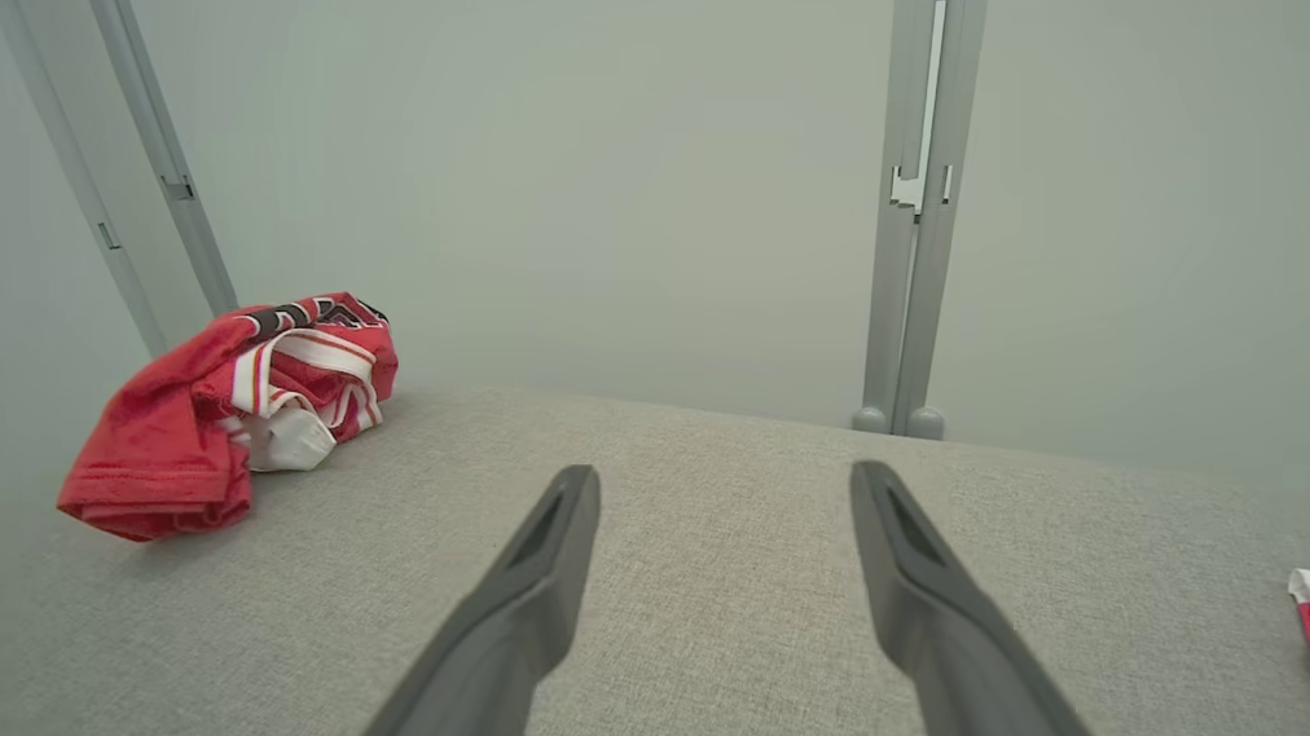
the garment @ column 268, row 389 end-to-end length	0.207 m
